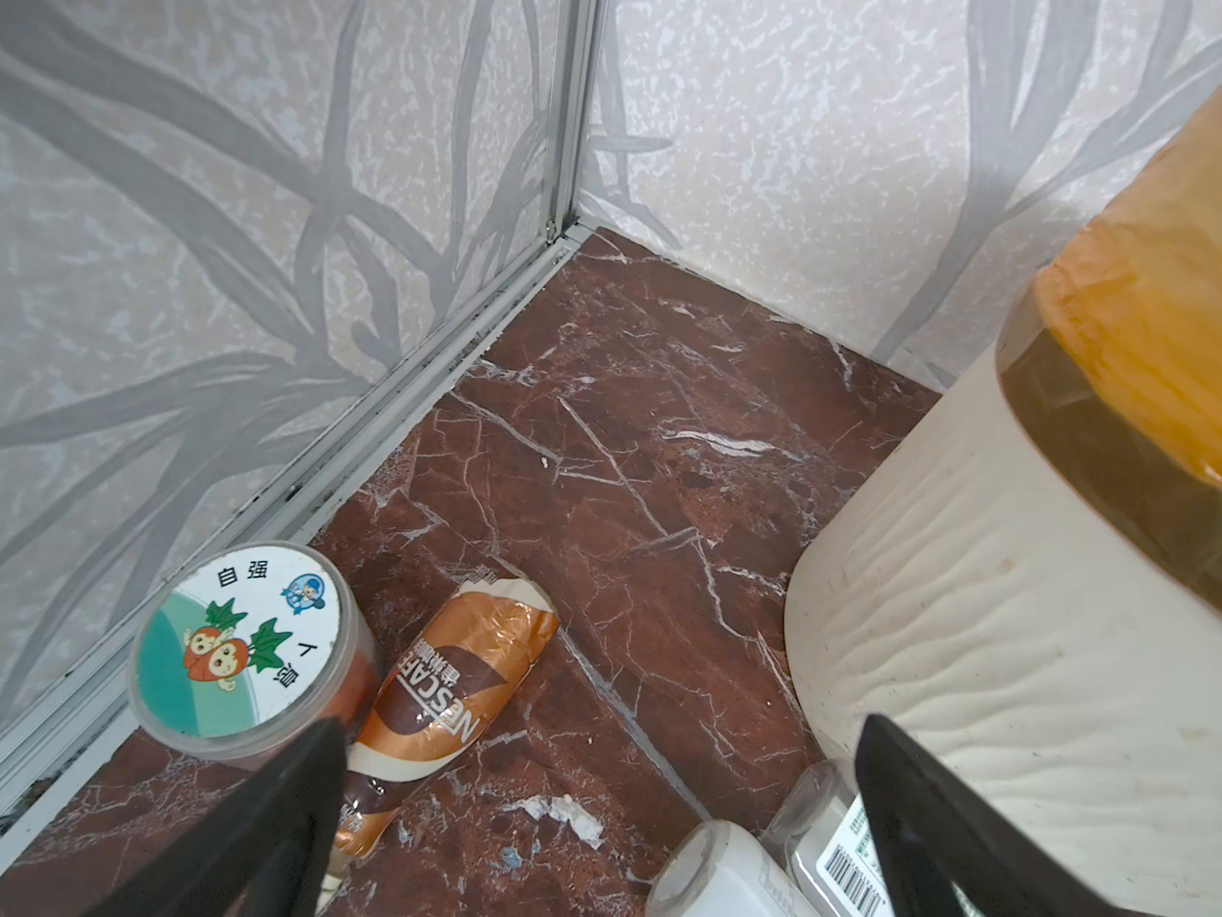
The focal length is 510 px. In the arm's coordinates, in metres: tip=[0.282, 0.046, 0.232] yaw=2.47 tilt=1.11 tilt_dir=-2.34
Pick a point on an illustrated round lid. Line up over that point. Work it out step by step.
Illustrated round lid: at (241, 632)
Spot straight below the gripper: (511, 824)
Gap right in the picture ≈ -0.125 m
Gap up in the picture ≈ 0.061 m
Picture right, in the arm's axes = (cos(yaw), sin(yaw)) = (cos(2.47), sin(2.47)) = (-0.783, 0.622)
Picture up, in the arm's axes = (-sin(yaw), cos(yaw)) = (-0.622, -0.783)
Move = gap right * picture right + gap up * picture up = -0.125 * (-0.783, 0.622) + 0.061 * (-0.622, -0.783) = (0.060, -0.126) m
New position = tip + move = (0.282, 0.046) + (0.060, -0.126) = (0.342, -0.080) m
Length of the move = sqrt(0.060^2 + (-0.126)^2) = 0.140 m
Lined up before the move (within 0.02 m)? 0.140 >= 0.02, so no
